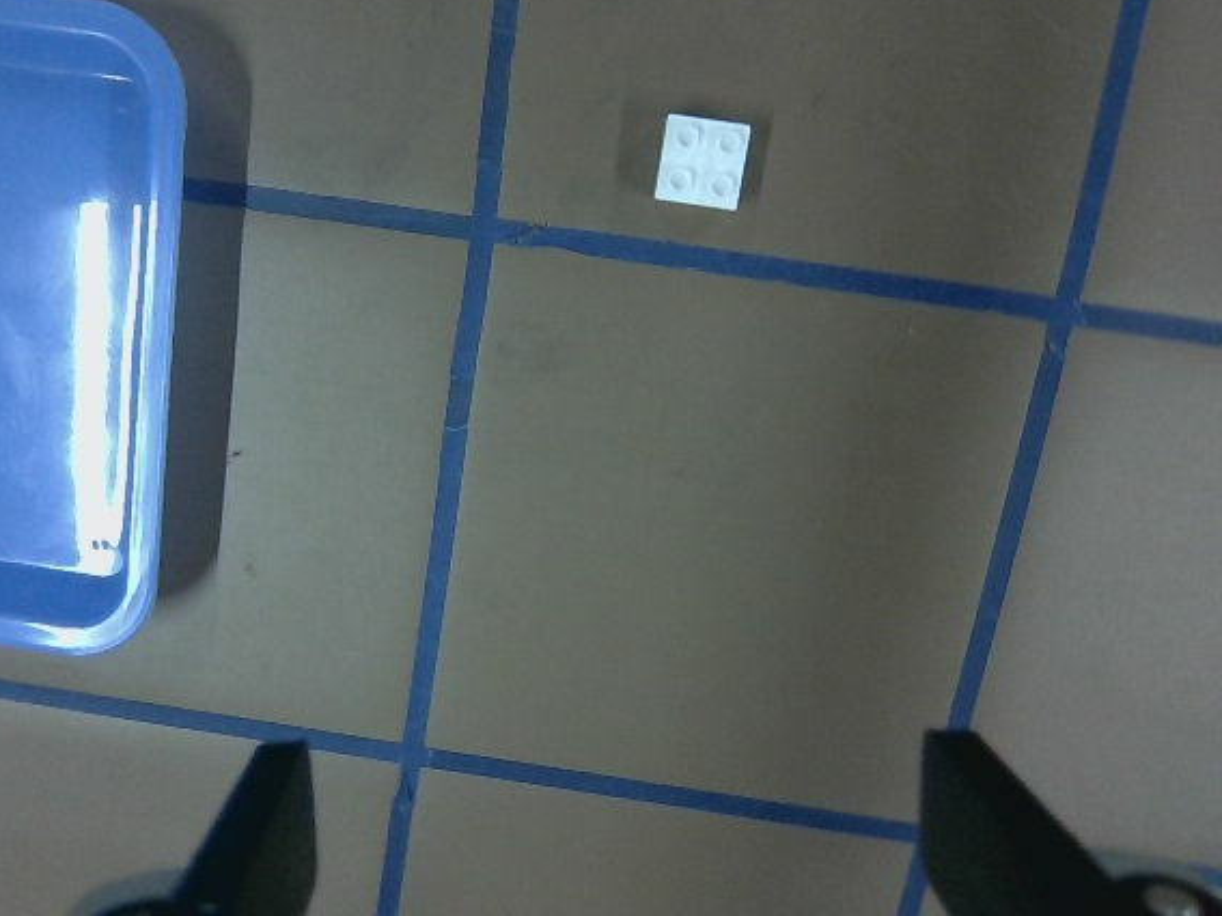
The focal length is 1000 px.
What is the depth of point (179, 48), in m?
0.399
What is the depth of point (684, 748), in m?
0.450
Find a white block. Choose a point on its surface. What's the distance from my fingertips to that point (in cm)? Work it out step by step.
Where the fingertips would meet: pixel (610, 759), depth ~ 16.0 cm
White block: pixel (701, 149), depth ~ 37.8 cm
Forward = object depth - fingertip depth = 37.8 - 16.0 = 21.8 cm
Right of the fingertips ~ 5.0 cm
Down from the fingertips ~ -15.2 cm
Distance = sqrt(forward**2 + right**2 + down**2) = sqrt(21.8**2 + 5.0**2 + (-15.2)**2) = 27.0 cm
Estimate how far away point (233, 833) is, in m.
0.120
